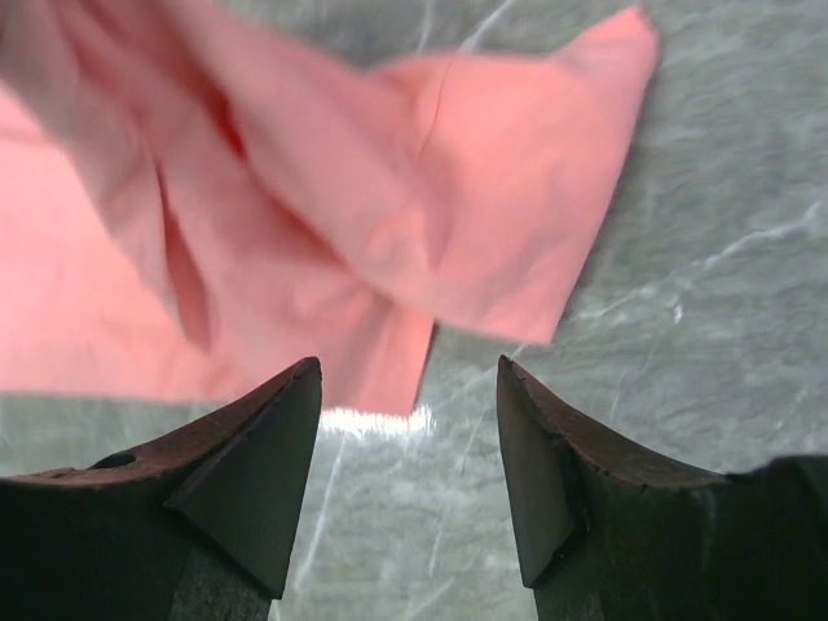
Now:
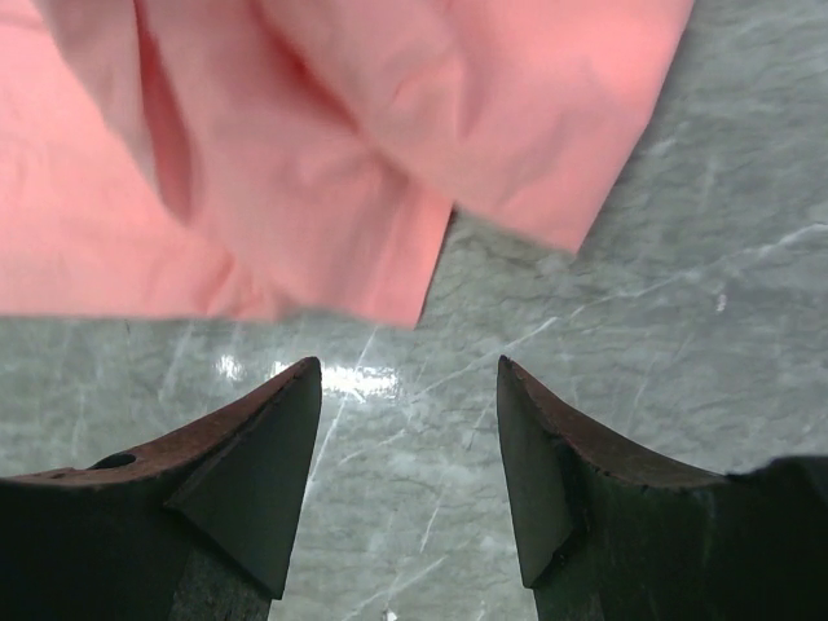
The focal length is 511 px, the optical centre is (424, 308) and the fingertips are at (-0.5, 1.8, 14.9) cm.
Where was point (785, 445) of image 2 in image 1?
[760, 444]
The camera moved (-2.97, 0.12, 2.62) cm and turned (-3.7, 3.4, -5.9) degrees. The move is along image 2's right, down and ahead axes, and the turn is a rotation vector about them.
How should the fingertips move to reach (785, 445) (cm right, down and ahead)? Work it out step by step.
Same point in image 1: (760, 444)
Lens distortion: small
Corrected for the turn = (760, 444) rotated by (3.7, -3.4, 5.9) degrees = (700, 436)
Shift in x = 700 − 785 = -85 px
Pixels from centre = 700 − 424 = 276 px
Depth = (focal length × move right − pixels from centre × move ahead) ÷ shift = (511 × (-2.97) − 276 × 2.62) ÷ (-85) = (-1517.67 − 723.12) ÷ (-85) = -2240.79 ÷ (-85) = 26.4 cm
Right of the camera ≈ 19.0 cm
Down from the camera ≈ 7.2 cm
From the fingertips = (right, down, depth) − fingertips = (19.0, 7.2, 26.4) − (-0.5, 1.8, 14.9) = (19.5, 5.4, 11.5) cm
If I closed now, would that point be between the fingertips? no
